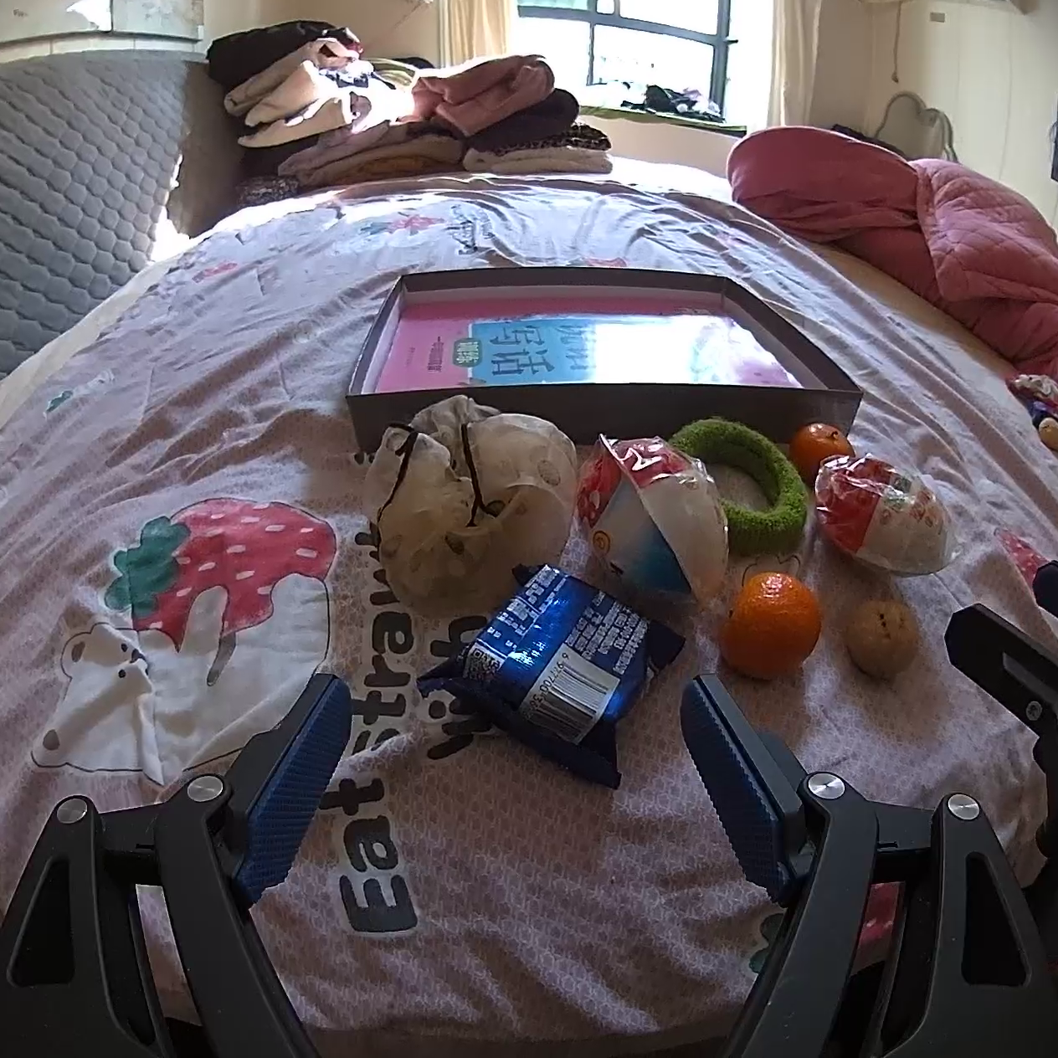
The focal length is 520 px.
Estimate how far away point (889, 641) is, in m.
0.164
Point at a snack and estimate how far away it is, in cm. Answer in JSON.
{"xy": [875, 511], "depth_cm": 18.2}
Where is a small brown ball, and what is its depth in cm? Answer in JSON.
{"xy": [880, 633], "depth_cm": 16.7}
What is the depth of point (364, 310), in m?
0.404
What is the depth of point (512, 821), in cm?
14.2
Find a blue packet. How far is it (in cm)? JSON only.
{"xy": [563, 659], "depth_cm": 15.6}
